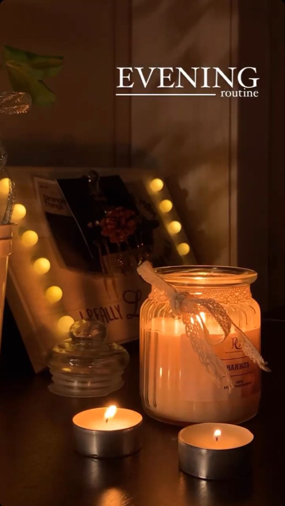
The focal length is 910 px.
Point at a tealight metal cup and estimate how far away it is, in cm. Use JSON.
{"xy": [214, 460], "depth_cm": 45.7}
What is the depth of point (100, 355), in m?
0.60
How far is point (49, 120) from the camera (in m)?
0.75
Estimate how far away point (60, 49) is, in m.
0.75
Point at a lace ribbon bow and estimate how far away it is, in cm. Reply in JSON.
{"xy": [198, 325], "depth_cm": 50.6}
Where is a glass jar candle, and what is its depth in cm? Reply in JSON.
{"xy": [181, 359], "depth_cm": 51.8}
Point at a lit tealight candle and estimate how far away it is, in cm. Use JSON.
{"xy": [214, 450], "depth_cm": 45.5}
